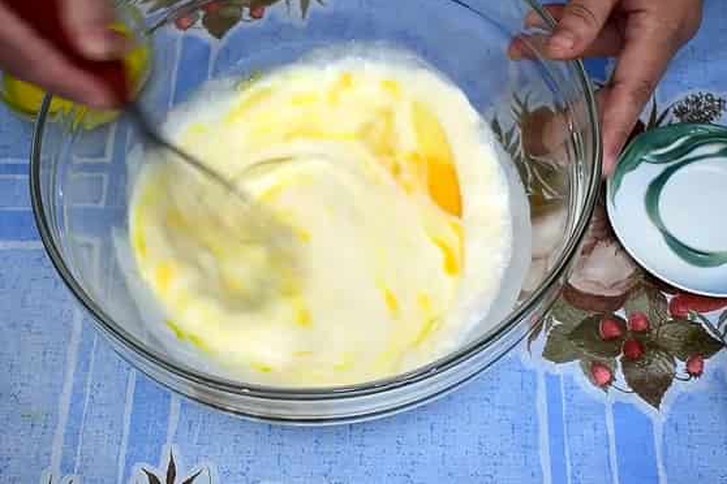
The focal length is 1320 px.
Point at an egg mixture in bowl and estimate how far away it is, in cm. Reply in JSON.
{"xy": [344, 214], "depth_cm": 66.2}
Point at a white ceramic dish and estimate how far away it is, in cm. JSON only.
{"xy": [709, 210], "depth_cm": 66.9}
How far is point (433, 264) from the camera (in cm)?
64.6
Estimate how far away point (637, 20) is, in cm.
68.8
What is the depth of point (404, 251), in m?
0.649
